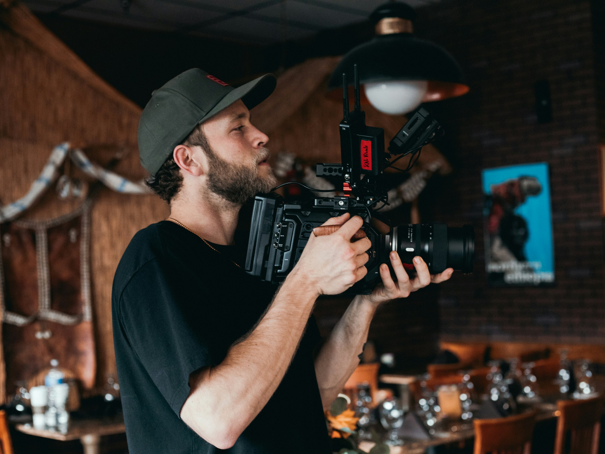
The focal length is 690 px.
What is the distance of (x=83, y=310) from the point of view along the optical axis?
3.57m

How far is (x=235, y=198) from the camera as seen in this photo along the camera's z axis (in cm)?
123

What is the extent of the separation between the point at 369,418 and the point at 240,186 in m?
1.86

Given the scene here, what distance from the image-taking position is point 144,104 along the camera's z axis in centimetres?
493

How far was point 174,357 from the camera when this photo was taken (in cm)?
100

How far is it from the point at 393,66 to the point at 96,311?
204cm

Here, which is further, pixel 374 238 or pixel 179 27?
pixel 179 27

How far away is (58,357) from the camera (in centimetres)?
352

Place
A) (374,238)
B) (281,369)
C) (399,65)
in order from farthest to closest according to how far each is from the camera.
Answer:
(399,65)
(374,238)
(281,369)

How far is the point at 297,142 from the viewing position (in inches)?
163

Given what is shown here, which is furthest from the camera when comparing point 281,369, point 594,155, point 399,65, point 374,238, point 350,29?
point 350,29

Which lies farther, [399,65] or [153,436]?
[399,65]

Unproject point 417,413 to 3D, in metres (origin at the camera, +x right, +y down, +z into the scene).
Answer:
(0.48, 0.78, 2.86)

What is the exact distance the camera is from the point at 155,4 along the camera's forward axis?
4.61 m

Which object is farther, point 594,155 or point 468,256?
point 594,155

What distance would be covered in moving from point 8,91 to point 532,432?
2.76 meters

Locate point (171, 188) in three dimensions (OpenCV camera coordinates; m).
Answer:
(-0.24, -0.07, 1.26)

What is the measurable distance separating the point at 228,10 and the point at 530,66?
213 cm

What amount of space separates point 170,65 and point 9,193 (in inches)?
88.7

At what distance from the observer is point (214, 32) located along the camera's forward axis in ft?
17.6

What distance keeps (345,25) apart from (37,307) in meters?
3.23

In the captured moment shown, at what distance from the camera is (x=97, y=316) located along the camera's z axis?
360 cm

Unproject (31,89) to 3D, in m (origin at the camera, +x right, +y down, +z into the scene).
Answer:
(-1.30, -0.66, 3.31)
